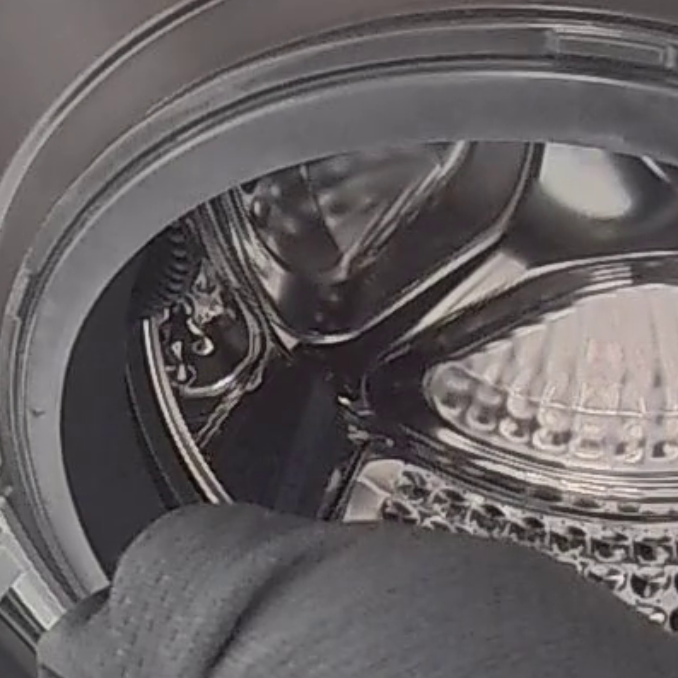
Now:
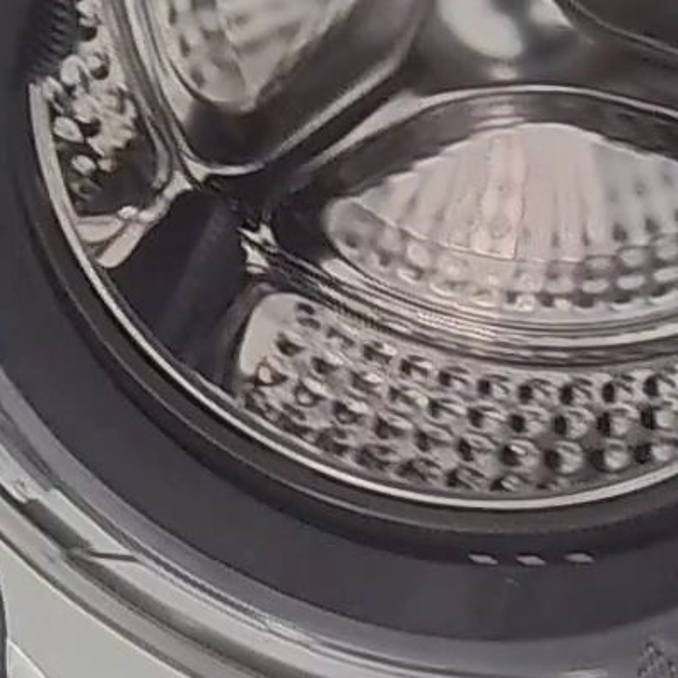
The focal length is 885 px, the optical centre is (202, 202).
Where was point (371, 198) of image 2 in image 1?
[471, 362]
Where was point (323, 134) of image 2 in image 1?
[421, 302]
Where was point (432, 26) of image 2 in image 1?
[532, 196]
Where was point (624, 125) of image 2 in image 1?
out of view
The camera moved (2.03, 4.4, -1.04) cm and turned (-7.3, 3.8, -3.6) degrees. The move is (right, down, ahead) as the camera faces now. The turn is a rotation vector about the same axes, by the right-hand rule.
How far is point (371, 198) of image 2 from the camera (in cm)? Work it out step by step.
Match in image 1: (471, 362)
Lens distortion: too large to triangulate
Estimated depth ≈ 57.7 cm
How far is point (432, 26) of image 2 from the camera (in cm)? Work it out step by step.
Match in image 1: (532, 196)
Lens distortion: too large to triangulate
Estimated depth ≈ 48.4 cm
